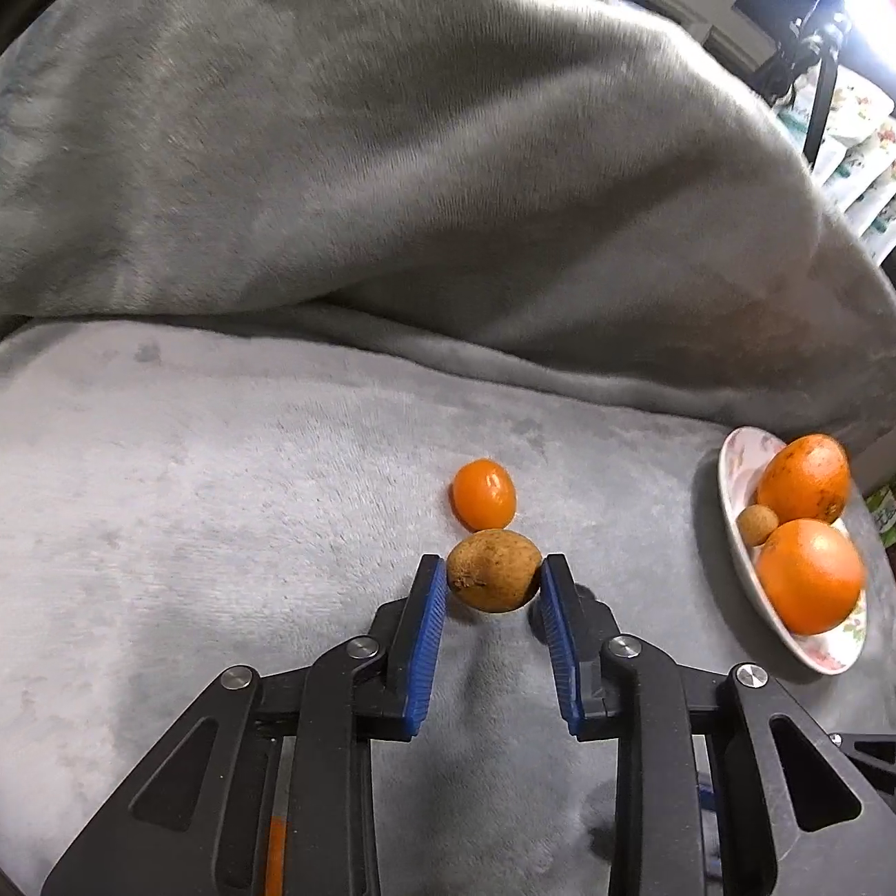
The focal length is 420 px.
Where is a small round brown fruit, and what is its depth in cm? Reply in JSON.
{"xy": [495, 564], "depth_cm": 12.0}
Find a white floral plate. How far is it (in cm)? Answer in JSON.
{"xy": [748, 449], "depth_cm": 25.5}
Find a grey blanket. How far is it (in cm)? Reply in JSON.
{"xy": [542, 197], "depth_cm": 14.6}
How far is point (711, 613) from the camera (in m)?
0.188
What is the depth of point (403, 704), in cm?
6.7
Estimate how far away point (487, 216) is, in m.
0.149
